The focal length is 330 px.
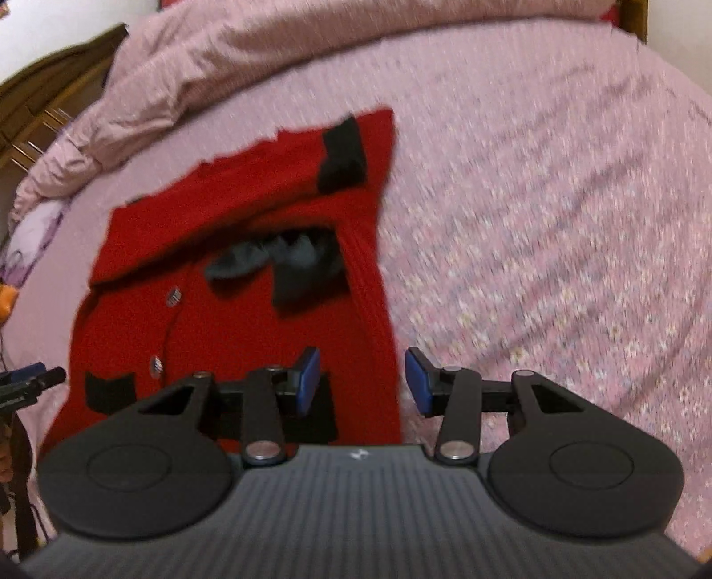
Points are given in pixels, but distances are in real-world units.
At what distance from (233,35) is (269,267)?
0.559 meters

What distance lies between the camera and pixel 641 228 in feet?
0.605

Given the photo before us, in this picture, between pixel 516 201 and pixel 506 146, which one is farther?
pixel 506 146

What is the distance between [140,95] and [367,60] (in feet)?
1.793

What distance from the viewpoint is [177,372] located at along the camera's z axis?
23.6 cm

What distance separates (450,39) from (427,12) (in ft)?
0.291

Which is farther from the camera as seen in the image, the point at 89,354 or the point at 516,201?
the point at 89,354

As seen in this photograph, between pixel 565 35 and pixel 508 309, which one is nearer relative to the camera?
pixel 508 309

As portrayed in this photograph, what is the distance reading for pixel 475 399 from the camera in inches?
2.98

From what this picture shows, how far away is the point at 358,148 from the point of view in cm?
27.1

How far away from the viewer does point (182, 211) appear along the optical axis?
12.72 inches

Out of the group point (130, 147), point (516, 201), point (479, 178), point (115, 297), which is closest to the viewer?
point (516, 201)

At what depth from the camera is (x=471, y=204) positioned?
245 millimetres

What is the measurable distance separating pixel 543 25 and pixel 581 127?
404 mm

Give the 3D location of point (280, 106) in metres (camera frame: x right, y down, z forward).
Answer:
(-0.129, -0.271, 0.480)

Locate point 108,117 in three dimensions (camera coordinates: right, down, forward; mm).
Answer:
(-621, -383, 572)

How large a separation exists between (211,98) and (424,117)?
1.677ft

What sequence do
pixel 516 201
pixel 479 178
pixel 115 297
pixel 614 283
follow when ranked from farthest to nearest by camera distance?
pixel 115 297
pixel 479 178
pixel 516 201
pixel 614 283

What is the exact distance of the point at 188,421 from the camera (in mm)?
62

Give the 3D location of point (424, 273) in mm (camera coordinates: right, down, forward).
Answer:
(45, 0, 227)

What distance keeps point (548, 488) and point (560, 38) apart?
65.1cm

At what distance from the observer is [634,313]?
159mm

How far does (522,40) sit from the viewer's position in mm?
407
